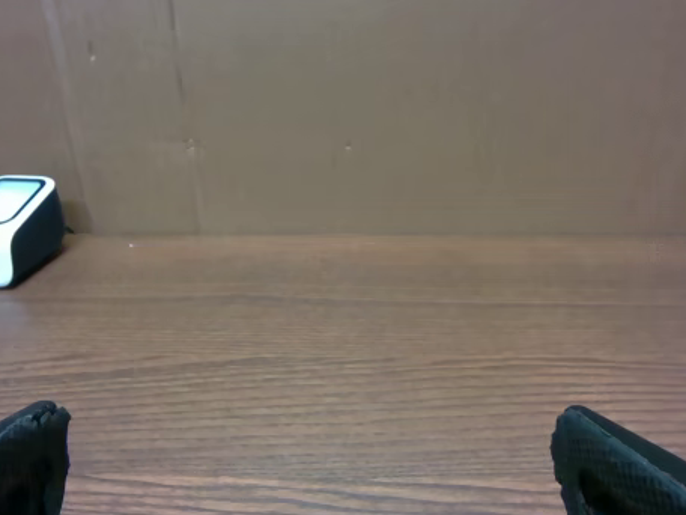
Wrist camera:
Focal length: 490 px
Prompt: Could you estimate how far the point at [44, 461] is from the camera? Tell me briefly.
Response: 8.3 centimeters, roughly.

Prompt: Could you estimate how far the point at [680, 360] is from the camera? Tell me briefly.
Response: 41.4 centimeters, roughly.

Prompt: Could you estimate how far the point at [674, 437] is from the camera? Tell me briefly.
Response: 33.9 centimeters, roughly.

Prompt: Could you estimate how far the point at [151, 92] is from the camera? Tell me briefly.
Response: 56.0 centimeters, roughly.

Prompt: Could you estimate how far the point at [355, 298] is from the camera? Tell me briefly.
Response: 49.5 centimeters, roughly.

